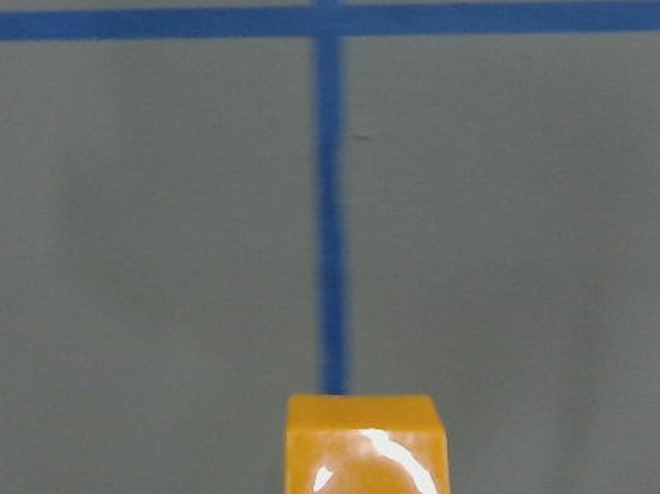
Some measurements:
Point (30, 36) appears at a camera distance of 25 cm.
Point (541, 397) is at a depth of 25 cm.
The depth at point (621, 172) is 24 cm.
Measured from the camera, point (128, 211) is 25 cm away.
By my estimate, point (582, 137) is 24 cm from the camera.
